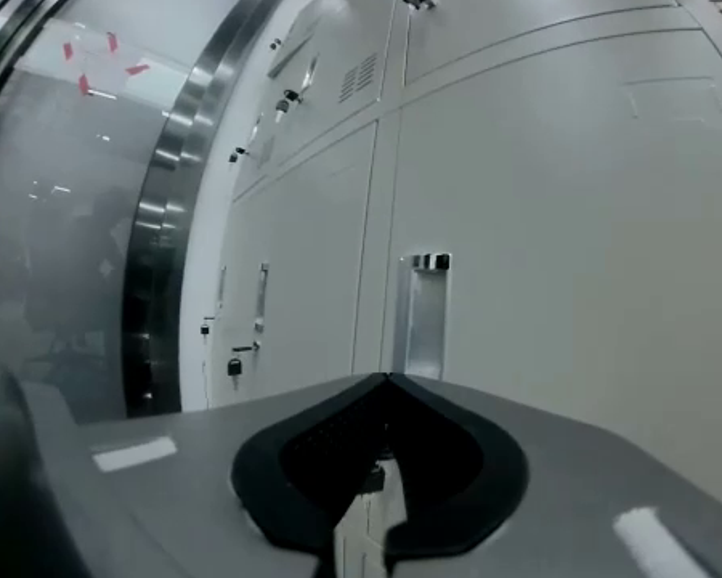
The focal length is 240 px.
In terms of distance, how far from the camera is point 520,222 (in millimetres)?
116

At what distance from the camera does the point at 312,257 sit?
0.271 meters

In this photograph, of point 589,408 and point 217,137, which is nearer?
point 589,408

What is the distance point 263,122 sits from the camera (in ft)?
1.739

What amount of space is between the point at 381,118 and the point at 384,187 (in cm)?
8.5

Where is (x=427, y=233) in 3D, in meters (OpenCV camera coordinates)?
(0.047, -0.039, 0.163)

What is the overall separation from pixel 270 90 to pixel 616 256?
0.853 meters

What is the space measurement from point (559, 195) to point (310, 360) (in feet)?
0.849

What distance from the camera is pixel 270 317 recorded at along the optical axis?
13.34 inches

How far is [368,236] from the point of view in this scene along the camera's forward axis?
0.679 ft

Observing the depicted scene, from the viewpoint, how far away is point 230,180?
0.623 m

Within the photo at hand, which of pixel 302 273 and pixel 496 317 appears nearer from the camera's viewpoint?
pixel 496 317

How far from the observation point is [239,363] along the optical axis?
1.183ft

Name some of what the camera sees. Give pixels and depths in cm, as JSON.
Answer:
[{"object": "locker door", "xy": [600, 230], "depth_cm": 8.4}]

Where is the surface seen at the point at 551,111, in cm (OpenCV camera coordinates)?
(11.4, -10.8, 9.8)

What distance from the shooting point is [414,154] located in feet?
0.577

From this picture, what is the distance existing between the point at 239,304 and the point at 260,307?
0.368ft

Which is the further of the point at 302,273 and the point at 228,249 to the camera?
the point at 228,249
